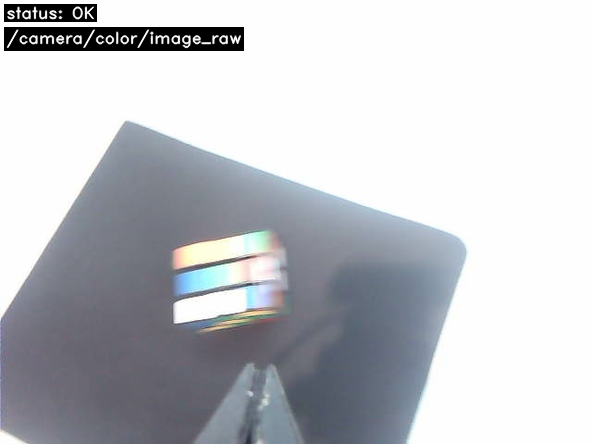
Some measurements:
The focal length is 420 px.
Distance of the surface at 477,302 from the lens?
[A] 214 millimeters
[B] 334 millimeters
[B] 334 millimeters

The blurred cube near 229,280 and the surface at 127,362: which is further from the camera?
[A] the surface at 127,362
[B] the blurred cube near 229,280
[A] the surface at 127,362

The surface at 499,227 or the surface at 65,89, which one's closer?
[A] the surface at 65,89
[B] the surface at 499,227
[B] the surface at 499,227

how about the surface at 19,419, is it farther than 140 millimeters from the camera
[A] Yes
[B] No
[A] Yes

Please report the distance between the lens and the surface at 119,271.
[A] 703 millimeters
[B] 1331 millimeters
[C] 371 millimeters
[C] 371 millimeters

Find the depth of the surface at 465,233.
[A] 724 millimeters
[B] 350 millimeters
[B] 350 millimeters

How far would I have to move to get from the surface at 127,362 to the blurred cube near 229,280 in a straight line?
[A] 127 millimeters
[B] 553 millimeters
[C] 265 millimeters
[A] 127 millimeters

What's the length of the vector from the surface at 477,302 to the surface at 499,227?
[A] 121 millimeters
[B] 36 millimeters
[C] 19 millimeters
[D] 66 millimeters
[D] 66 millimeters

